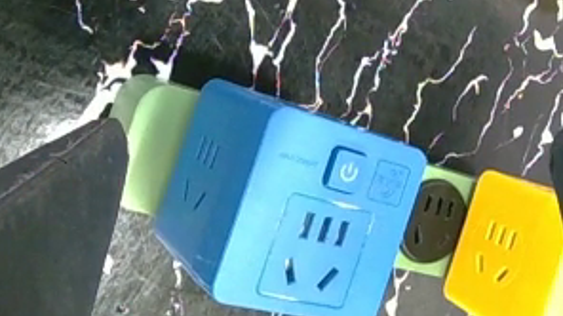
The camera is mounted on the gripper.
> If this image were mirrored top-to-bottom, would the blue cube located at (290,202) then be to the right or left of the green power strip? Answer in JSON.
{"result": "right"}
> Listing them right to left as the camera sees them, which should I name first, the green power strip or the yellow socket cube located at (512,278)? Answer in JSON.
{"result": "the yellow socket cube"}
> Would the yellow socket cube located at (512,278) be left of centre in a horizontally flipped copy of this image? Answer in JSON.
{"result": "yes"}
